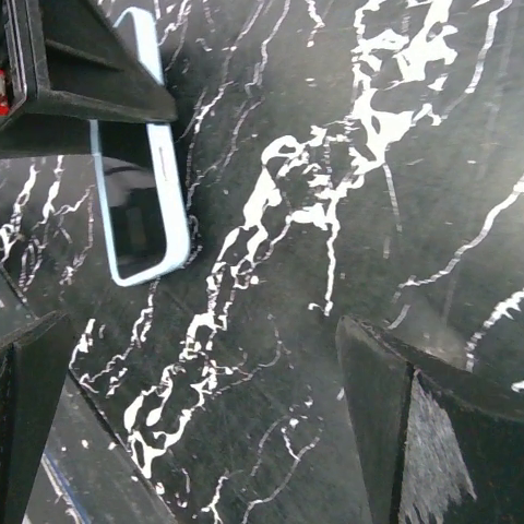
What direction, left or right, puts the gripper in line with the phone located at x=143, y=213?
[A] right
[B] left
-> [B] left
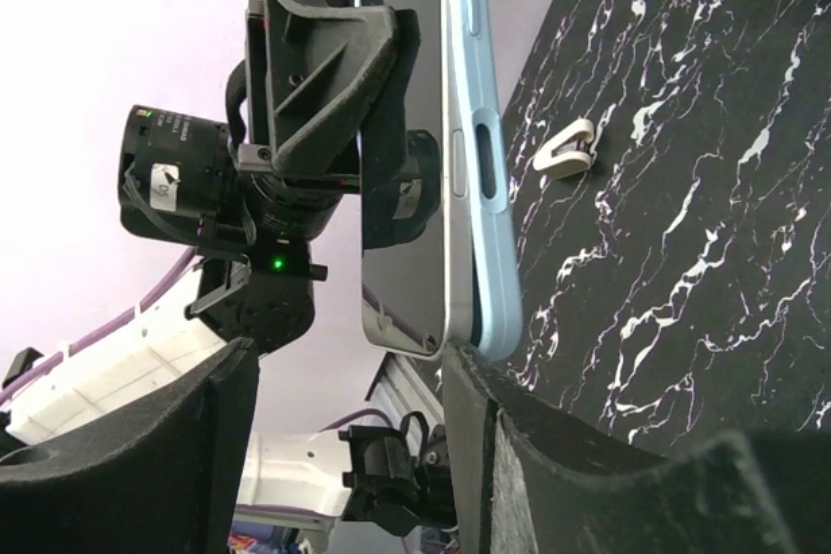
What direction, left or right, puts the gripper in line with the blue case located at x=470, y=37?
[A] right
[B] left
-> [A] right
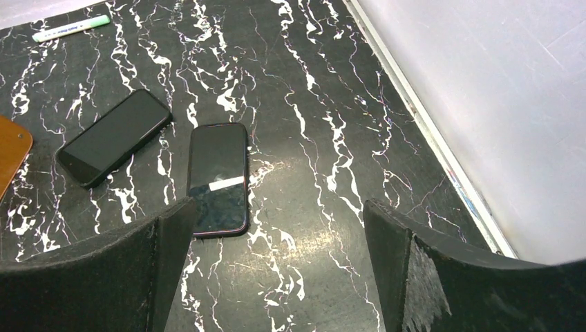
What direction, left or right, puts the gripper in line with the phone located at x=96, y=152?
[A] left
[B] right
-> [A] left
